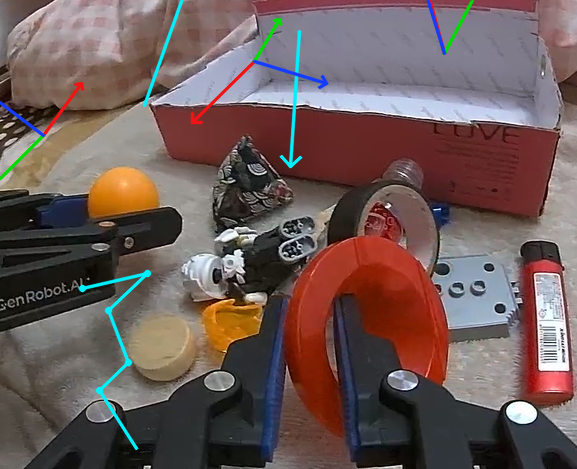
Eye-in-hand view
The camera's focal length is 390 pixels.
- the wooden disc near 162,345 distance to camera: 156 millimeters
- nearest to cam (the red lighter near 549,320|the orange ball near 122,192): the red lighter
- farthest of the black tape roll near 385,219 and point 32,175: point 32,175
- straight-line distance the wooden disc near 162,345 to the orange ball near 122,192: 75 millimeters
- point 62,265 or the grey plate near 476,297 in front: point 62,265
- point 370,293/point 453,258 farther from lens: point 453,258
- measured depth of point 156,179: 283 millimeters
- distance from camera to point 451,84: 308 millimeters
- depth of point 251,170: 209 millimeters
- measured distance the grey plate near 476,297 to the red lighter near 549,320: 34 millimeters
